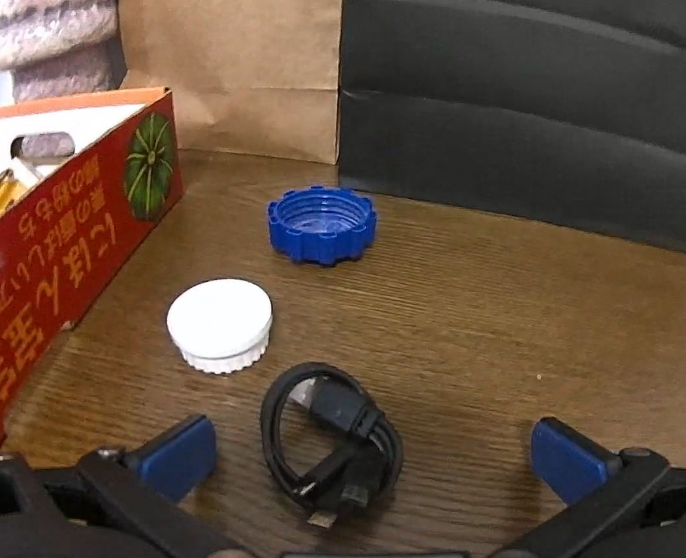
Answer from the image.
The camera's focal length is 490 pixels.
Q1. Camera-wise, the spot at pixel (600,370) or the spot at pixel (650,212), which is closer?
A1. the spot at pixel (600,370)

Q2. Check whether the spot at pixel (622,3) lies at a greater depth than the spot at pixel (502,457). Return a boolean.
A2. true

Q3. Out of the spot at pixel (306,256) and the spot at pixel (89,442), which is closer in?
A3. the spot at pixel (89,442)

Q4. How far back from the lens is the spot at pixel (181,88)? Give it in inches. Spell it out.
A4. thirteen inches

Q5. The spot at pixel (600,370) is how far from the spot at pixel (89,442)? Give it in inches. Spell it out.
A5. eight inches

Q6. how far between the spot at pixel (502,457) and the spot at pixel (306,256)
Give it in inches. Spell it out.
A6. five inches

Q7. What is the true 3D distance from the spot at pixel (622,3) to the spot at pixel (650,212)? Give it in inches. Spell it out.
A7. five inches

